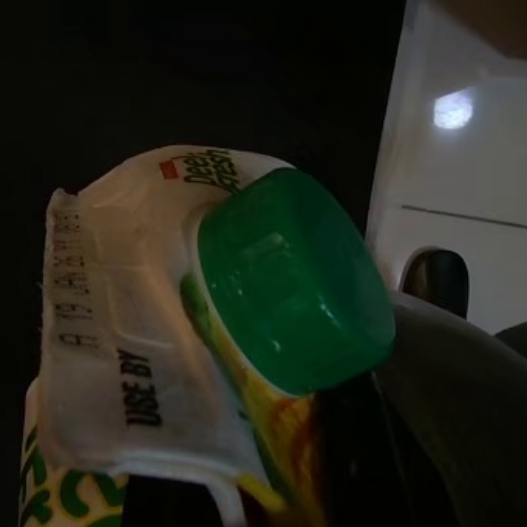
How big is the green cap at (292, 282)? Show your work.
True span ≈ 2.5 cm
Opposite edges: (246, 188), (342, 381)
Span in pixels = √((342 - 246)² + (381 - 188)²) = 216 px
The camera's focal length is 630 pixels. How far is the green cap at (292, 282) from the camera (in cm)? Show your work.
Depth = focal length × true span / span in pixels = 630 × 2.5 / 216 = 7.3 cm
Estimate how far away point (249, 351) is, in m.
0.07
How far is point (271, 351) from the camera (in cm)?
7.0
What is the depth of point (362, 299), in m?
0.07
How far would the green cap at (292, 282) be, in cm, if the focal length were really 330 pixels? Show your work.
Depth = focal length × true span / span in pixels = 330 × 2.5 / 216 = 3.8 cm
